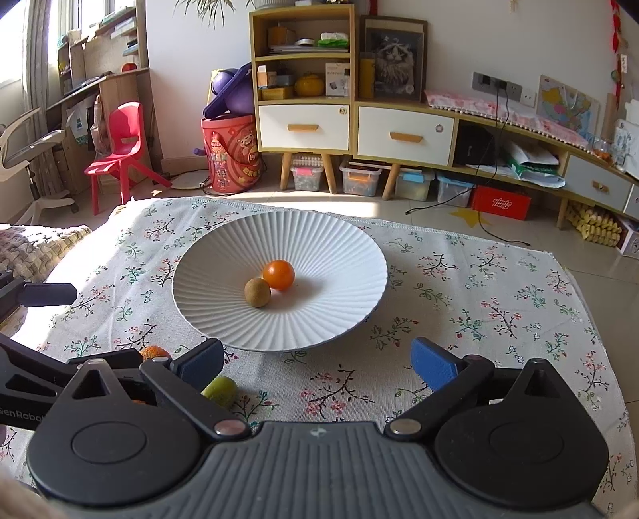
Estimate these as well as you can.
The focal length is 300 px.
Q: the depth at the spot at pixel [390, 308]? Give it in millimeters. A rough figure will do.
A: around 298 millimeters
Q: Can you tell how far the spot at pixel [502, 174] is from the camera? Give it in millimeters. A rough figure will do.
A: around 975 millimeters
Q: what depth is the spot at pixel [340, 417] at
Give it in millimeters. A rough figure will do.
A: around 206 millimeters
